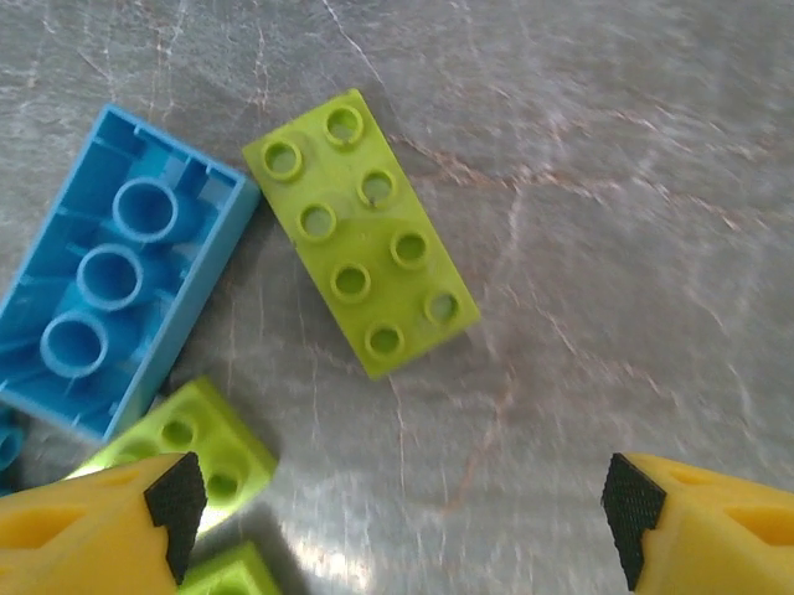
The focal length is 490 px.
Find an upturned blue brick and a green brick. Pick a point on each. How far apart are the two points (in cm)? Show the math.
Upturned blue brick: at (118, 298), depth ≈ 10.4 cm
Green brick: at (360, 248), depth ≈ 11.6 cm
Gap across the image ≈ 5.3 cm
Depth gap = 11.6 − 10.4 = 1.2 cm
Straight-line distance = √(gap across the image² + depth gap²) = √(5.3² + 1.2²) = 5.4 cm
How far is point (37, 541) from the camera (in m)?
0.070
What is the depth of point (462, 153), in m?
0.127
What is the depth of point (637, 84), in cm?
12.9
